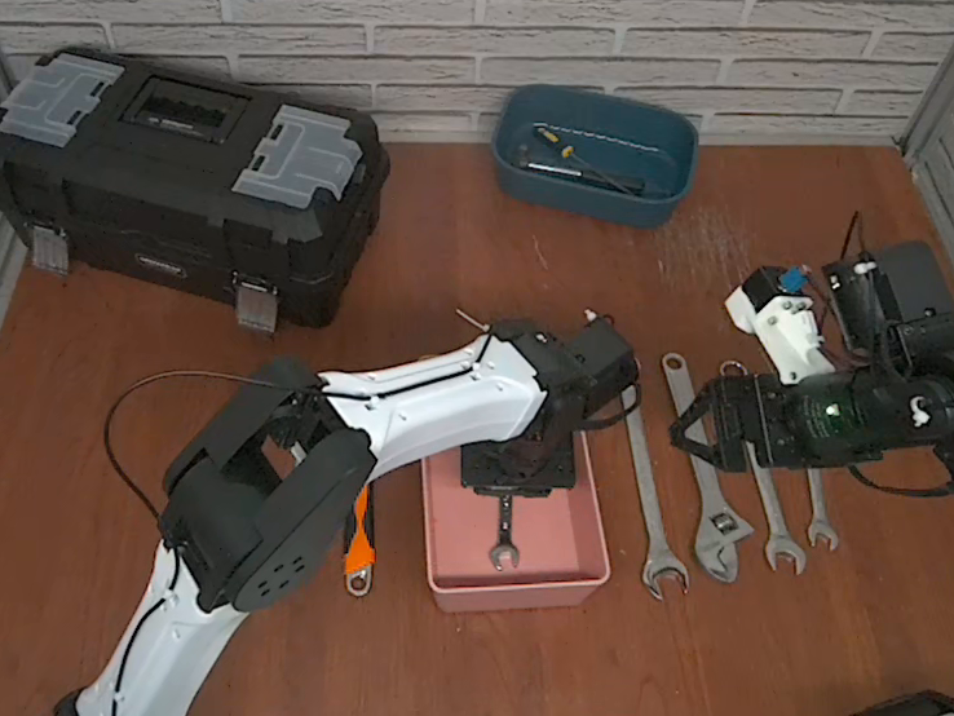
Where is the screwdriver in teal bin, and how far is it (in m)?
(570, 151), 1.203 m
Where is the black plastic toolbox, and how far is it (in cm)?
(307, 185), 93.8 cm
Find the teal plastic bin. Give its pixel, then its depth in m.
(609, 154), 1.214 m
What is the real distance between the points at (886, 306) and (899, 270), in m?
0.024
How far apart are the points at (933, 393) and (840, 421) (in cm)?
11.1
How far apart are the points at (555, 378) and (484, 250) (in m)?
0.453
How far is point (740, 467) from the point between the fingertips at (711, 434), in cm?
9.3
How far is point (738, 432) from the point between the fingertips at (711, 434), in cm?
9.6
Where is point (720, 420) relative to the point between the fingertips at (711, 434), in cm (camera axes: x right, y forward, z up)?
-2.1, -9.0, 3.0
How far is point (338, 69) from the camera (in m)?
1.180
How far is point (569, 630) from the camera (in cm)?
84.7
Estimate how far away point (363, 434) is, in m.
0.542
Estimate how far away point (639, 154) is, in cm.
121.2
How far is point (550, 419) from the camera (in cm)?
69.1
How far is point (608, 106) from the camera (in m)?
1.213
